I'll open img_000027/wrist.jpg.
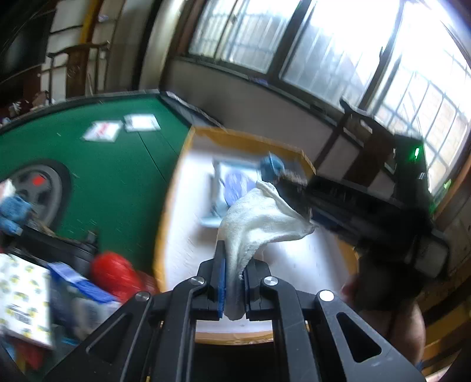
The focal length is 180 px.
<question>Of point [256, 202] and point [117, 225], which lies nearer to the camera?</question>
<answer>point [256, 202]</answer>
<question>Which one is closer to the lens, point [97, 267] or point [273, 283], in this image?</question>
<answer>point [273, 283]</answer>
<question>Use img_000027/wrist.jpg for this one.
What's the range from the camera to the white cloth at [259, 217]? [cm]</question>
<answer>12.0 centimetres</answer>
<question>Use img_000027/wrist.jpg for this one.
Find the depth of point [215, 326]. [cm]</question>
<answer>13.7 centimetres</answer>
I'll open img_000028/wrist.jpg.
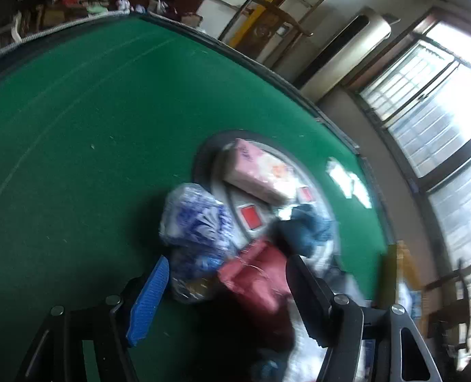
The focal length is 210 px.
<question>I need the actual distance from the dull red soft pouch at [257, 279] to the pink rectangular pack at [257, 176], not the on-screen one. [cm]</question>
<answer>10.1 centimetres</answer>
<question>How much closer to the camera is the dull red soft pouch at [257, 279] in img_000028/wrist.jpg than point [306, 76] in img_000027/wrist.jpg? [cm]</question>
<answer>76.5 centimetres</answer>
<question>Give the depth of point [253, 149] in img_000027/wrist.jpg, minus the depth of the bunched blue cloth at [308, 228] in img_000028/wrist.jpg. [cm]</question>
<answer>14.7 centimetres</answer>
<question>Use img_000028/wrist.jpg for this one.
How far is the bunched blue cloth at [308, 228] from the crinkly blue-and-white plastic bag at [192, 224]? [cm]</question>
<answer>12.3 centimetres</answer>
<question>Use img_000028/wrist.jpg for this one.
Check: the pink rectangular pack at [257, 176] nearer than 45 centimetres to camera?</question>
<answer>yes</answer>
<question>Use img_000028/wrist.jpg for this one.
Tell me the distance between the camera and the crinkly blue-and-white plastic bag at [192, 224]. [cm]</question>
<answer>13.1 centimetres</answer>
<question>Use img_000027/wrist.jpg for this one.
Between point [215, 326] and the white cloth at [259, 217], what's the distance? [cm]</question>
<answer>11.1 centimetres</answer>
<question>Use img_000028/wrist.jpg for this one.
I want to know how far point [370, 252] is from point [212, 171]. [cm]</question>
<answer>34.3 centimetres</answer>
